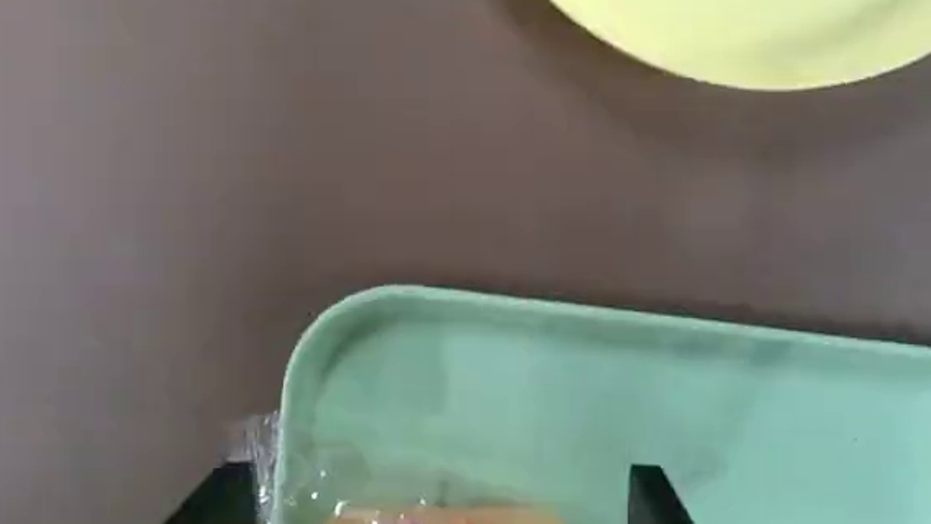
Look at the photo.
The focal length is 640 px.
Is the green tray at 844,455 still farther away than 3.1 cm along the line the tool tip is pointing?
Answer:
Yes
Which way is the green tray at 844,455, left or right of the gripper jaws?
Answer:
Right
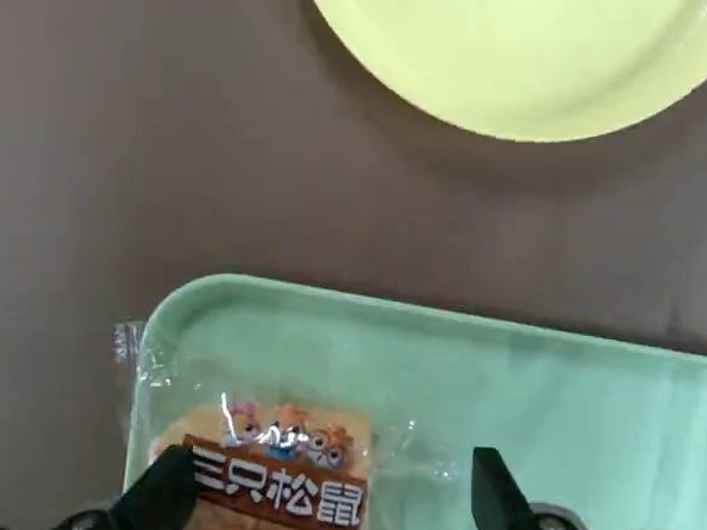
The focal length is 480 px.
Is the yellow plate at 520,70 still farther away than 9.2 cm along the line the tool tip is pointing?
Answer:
No
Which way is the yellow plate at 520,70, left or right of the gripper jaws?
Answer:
Right
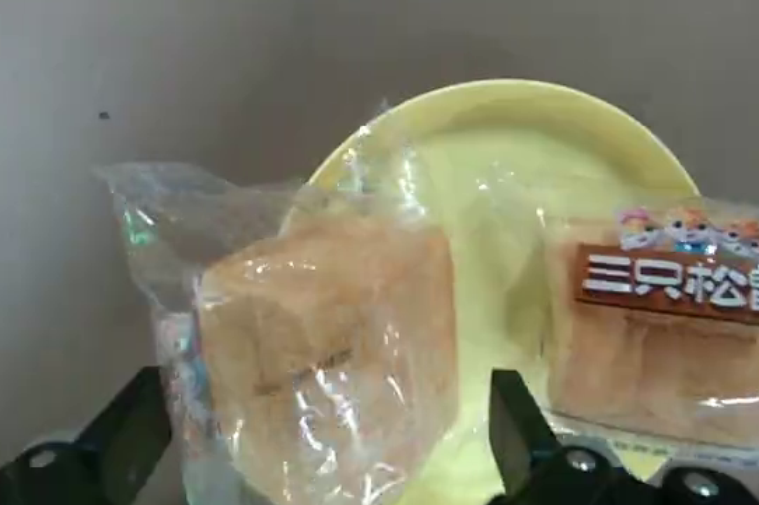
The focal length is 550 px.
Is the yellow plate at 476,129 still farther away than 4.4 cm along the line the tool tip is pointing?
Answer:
Yes
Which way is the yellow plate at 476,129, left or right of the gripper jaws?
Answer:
Right
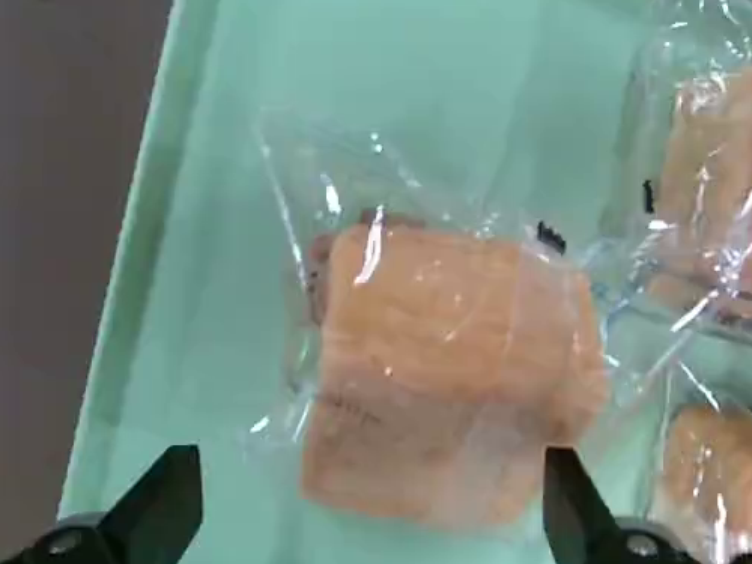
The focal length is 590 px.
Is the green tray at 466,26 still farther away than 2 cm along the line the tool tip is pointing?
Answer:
Yes
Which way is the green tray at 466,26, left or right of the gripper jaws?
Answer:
Right
